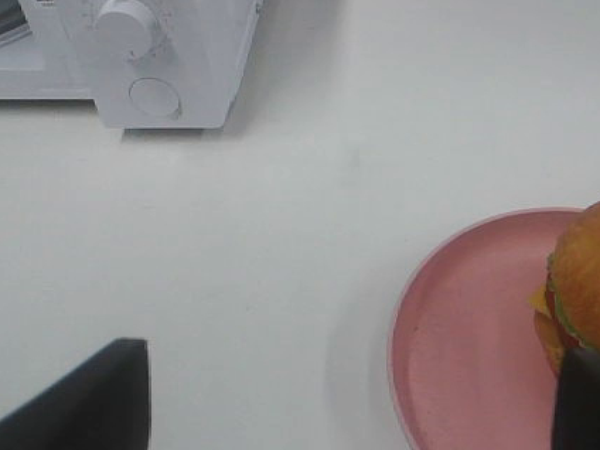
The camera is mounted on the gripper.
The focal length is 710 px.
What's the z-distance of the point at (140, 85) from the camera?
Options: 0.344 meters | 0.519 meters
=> 0.519 meters
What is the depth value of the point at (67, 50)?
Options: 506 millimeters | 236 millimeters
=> 506 millimeters
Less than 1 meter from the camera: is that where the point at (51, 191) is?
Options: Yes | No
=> Yes
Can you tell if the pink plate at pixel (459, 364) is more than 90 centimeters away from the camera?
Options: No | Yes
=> No
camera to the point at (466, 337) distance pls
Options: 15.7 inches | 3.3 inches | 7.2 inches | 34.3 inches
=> 15.7 inches
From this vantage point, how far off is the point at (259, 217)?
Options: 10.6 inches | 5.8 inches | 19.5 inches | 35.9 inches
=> 19.5 inches
